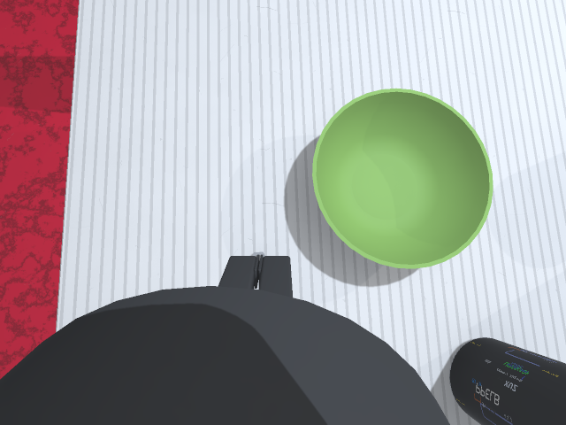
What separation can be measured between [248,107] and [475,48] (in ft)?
0.770

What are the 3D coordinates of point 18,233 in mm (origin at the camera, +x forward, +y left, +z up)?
(1030, 892, -70)

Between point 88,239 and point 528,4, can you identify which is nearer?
point 88,239

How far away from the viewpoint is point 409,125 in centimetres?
26.8

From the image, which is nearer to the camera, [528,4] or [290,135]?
[290,135]

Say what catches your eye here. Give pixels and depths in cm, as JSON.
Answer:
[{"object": "bowl", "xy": [402, 178], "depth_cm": 27.6}, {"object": "can", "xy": [508, 384], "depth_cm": 19.9}]

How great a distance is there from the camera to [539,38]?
312mm

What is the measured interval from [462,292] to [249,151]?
0.736 feet

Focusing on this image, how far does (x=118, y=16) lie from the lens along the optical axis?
28.6cm

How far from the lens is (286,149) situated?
0.277 m

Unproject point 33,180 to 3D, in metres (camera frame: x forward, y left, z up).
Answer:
(1.060, 0.865, 0.112)

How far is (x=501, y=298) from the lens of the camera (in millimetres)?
269

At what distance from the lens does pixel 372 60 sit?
11.66 inches

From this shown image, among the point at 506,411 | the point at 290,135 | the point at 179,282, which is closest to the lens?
the point at 506,411

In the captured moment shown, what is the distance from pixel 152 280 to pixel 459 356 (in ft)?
0.851

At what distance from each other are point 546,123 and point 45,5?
1601mm

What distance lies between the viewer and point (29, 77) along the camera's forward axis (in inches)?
43.84

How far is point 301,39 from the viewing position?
29.5 centimetres
